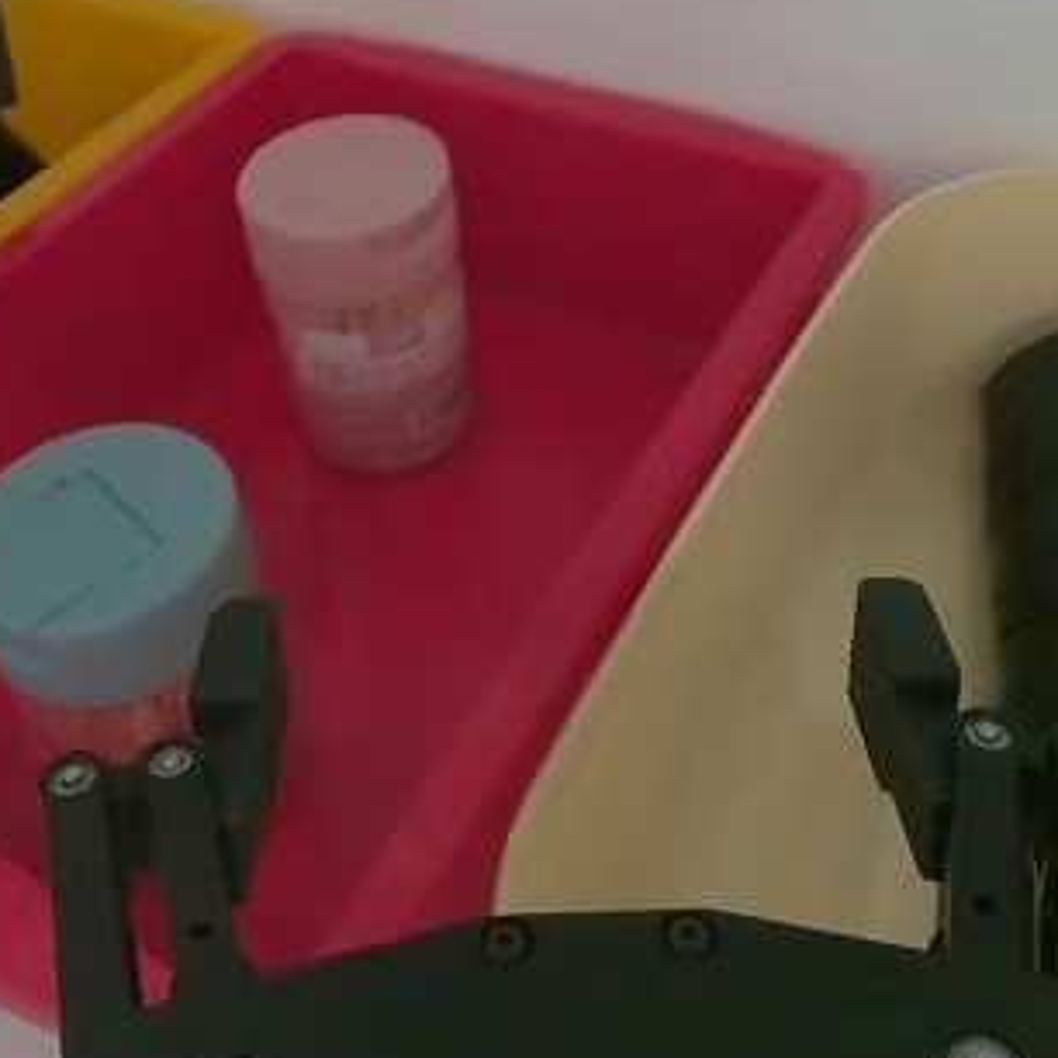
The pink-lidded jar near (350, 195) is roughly 46 millimetres across.
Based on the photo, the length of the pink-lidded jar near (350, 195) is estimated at 89 millimetres.
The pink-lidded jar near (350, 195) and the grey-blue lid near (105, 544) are 109 millimetres apart.
